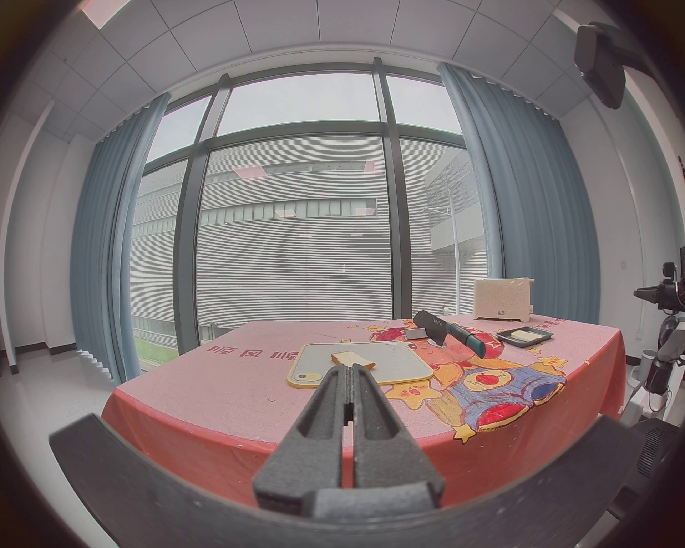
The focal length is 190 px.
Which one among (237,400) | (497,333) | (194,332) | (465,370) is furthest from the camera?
(194,332)

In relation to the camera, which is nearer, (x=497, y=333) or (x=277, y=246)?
(x=497, y=333)

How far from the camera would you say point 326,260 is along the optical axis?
1100 mm

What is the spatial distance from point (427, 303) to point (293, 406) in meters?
1.048

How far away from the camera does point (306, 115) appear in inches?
42.34

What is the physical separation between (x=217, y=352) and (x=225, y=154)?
1.433 metres

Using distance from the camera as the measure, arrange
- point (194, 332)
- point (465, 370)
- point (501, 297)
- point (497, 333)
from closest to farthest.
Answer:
point (465, 370) → point (497, 333) → point (501, 297) → point (194, 332)

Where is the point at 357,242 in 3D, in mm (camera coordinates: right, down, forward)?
(85, -208, 1101)

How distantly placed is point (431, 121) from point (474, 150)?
41.8 centimetres

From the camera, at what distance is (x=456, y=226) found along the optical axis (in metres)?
1.095

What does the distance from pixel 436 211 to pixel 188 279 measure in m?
1.720

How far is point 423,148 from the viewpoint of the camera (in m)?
1.099

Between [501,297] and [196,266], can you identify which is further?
[196,266]

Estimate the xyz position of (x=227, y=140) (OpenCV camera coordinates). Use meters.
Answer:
(-0.870, -1.035, 1.073)

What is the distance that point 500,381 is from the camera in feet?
0.752

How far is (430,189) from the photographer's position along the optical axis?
109.9 centimetres

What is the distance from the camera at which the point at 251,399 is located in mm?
232

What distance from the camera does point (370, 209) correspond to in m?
1.101

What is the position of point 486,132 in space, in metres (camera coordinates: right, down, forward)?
(1.005, -1.024, 0.905)

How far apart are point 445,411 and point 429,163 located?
4.587 feet

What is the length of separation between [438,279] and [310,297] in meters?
0.790

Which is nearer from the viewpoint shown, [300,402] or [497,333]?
[300,402]

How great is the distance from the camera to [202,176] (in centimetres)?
111.0
